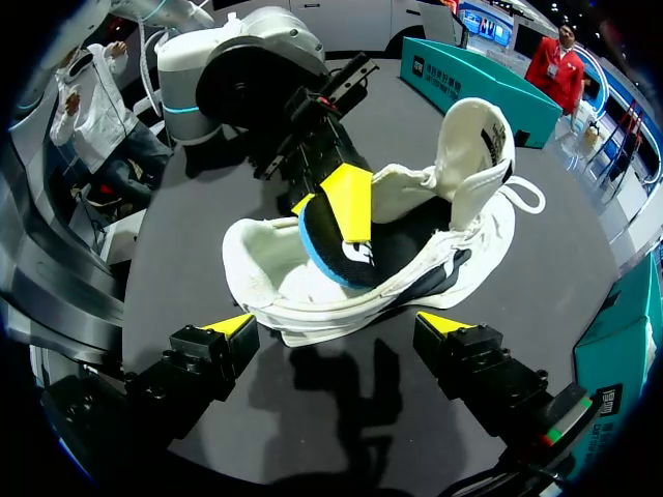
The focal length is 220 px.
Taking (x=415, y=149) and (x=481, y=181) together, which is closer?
(x=481, y=181)

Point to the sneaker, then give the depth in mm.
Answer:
(456, 223), 115 mm

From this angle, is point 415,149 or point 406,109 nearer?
point 415,149

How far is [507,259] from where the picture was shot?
0.211m

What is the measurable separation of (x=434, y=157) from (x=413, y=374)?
0.991 feet

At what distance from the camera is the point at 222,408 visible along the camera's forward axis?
14.8 centimetres

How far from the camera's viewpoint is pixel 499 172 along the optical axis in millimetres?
71

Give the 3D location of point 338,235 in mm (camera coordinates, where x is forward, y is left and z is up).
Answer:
(115, -2, 2)

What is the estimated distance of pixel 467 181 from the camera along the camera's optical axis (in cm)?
8.3

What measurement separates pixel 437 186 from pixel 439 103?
1.298 ft

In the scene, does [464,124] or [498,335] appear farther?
[464,124]

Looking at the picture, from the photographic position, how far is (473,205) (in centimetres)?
9.6

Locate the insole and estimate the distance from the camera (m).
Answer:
(337,253), 0.111 m

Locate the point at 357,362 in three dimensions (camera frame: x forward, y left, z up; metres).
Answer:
(0.174, -0.022, -0.111)

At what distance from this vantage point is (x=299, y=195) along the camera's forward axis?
13.2 cm

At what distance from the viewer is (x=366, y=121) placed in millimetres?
361

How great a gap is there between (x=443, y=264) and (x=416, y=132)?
0.996ft

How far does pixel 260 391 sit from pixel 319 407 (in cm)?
5.7

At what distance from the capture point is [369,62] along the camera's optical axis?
4.14 inches
